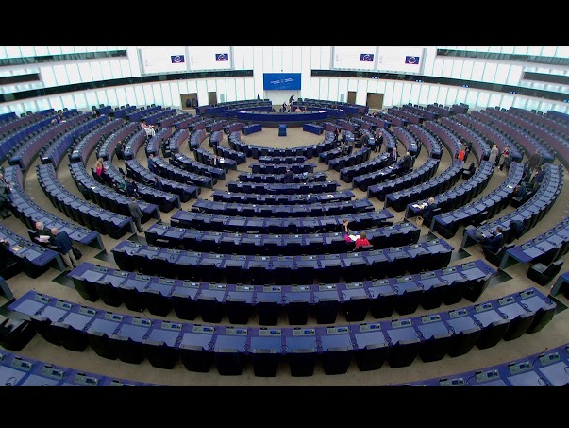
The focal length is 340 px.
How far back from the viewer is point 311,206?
15.2 meters

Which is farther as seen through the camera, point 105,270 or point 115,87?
point 115,87

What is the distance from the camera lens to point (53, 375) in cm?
710

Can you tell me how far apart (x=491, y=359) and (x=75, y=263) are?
13802 mm

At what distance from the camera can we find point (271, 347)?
319 inches

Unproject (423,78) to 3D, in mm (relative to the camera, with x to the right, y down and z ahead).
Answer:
(15048, -14637, 36741)

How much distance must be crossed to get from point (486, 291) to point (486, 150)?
45.6 feet

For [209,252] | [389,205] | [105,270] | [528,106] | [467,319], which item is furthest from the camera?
[528,106]

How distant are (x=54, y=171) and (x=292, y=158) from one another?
14393 mm

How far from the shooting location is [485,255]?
13.0 m

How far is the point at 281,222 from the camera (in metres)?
13.7

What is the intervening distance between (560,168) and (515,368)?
51.0 feet

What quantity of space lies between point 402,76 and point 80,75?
3322 centimetres

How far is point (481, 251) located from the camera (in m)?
13.3

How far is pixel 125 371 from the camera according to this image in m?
8.59

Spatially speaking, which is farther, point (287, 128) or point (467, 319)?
point (287, 128)

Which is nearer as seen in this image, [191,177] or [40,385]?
[40,385]

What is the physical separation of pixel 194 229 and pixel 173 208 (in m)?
3.59

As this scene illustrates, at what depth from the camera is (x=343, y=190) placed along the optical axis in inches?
746

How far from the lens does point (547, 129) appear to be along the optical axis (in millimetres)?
25535

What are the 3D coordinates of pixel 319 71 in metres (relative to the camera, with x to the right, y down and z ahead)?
(4.14, -16.91, 40.21)

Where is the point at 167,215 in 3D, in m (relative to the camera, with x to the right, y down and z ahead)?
(-5.75, 0.09, 16.60)

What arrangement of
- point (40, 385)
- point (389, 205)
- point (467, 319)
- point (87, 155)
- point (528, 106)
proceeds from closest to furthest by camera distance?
point (40, 385)
point (467, 319)
point (389, 205)
point (87, 155)
point (528, 106)
